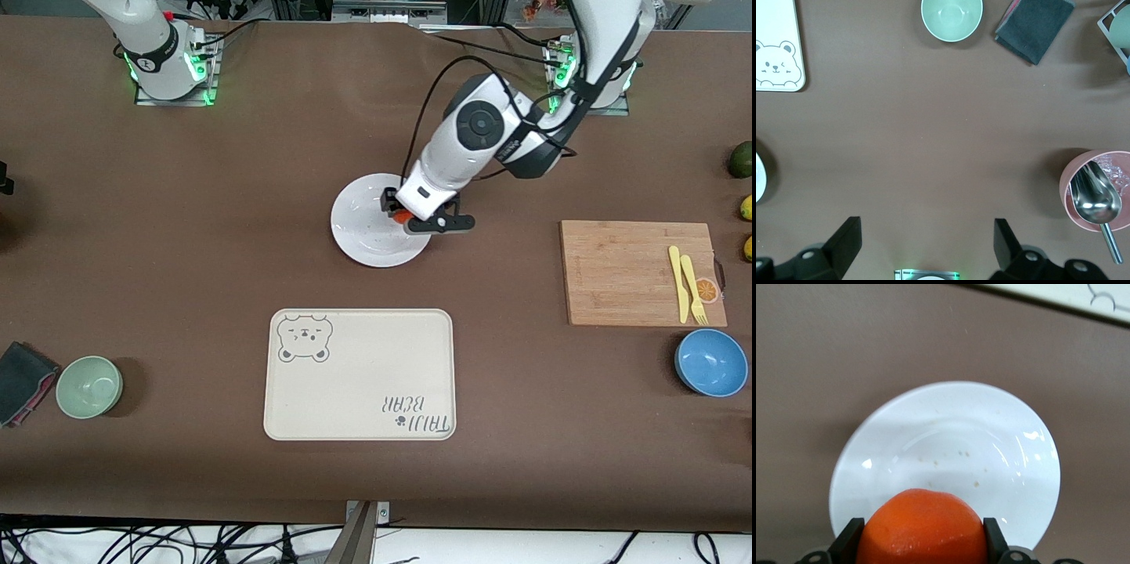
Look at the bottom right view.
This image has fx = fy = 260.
Between pixel (1090, 297) and the orange located at (925, 535), the one lying at greater depth is pixel (1090, 297).
Along the camera's viewing axis, the plate located at (944, 434) is 10.0 in out.
Between the plate located at (944, 434) and the orange located at (925, 535), the distance is 5.6 in.
In the real scene, pixel (1032, 315) and pixel (839, 303) are separated by 7.1 in, point to point.
Looking through the camera, pixel (834, 300) is about 8.5 in away.
In camera coordinates, pixel (1126, 547) has a depth of 14.3 in.
